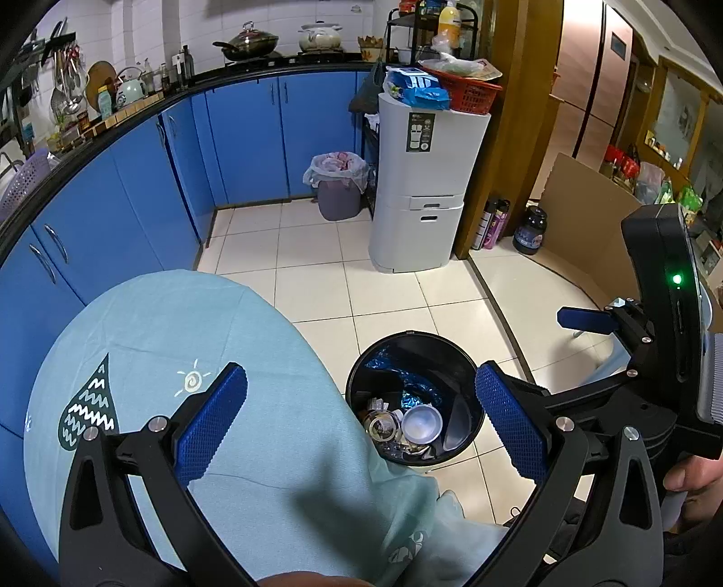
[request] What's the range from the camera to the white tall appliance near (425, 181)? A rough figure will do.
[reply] ~35 in
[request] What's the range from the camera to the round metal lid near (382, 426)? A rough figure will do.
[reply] ~21 in
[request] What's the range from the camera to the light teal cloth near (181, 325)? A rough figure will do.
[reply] ~11 in
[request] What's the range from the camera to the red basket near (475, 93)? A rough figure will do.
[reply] ~24 in
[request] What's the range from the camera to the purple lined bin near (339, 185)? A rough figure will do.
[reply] ~50 in
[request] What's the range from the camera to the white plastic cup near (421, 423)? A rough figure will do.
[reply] ~22 in
